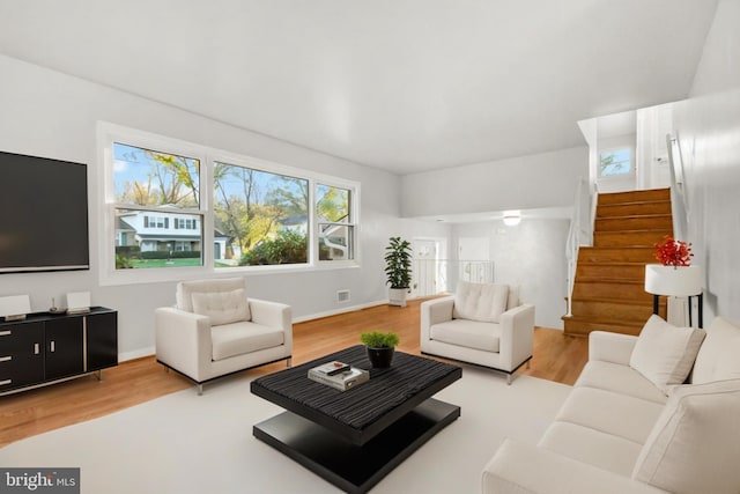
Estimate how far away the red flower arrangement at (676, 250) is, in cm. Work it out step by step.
Edges: (654, 253), (693, 253)
Actual size ≈ 28.4 cm
Apparent size = 693 - 654 = 39 px
Focal length ≈ 360 px
Distance = focal length · actual size / apparent size = 360 · 28.4 / 39 = 262.2 cm
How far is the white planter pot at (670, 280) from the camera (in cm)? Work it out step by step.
Edges: (644, 280), (703, 281)
Actual size ≈ 41.2 cm
Apparent size = √((703 - 644)² + (281 - 280)²) = 59 px
Distance = focal length · actual size / apparent size = 360 · 41.2 / 59 = 251.4 cm
